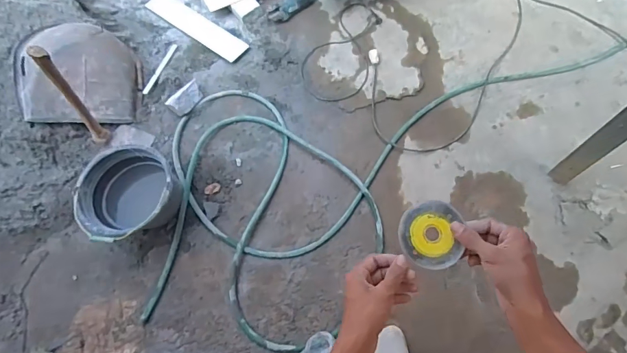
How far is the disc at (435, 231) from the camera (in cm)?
55.2
